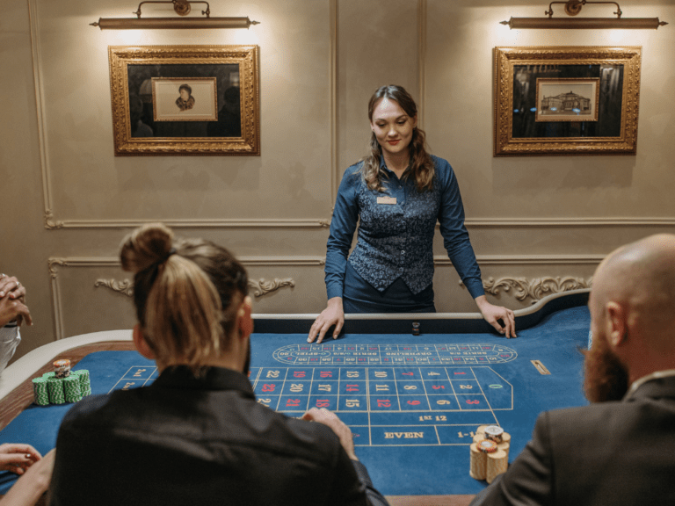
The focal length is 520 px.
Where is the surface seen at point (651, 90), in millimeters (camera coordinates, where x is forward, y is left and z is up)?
(3774, -2342, 1215)

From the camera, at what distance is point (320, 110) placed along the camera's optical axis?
12.8ft

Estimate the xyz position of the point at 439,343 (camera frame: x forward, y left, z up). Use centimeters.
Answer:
(223, -44, -39)

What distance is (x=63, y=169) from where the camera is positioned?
4089 millimetres

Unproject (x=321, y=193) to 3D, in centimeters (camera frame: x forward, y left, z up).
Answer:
(400, 12, 45)

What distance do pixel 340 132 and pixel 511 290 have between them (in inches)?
70.7

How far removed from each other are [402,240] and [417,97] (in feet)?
5.51

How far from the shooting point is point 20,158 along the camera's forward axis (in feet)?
13.4

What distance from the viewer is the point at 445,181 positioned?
2.62m

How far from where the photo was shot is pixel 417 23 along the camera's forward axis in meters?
3.78

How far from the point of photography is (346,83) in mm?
3860

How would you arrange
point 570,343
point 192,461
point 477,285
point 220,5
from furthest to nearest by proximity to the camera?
point 220,5, point 477,285, point 570,343, point 192,461

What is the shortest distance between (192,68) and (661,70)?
3444mm

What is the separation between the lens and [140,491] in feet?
2.78

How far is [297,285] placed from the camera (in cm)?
409

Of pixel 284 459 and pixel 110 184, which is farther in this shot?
pixel 110 184

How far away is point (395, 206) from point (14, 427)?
172 cm

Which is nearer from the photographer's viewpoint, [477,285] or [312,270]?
[477,285]

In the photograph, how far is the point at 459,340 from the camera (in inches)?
89.1

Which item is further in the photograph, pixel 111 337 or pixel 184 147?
pixel 184 147

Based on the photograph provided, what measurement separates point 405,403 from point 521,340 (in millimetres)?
838

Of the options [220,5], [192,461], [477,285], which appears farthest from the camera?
[220,5]

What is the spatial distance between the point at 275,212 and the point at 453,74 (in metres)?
1.67
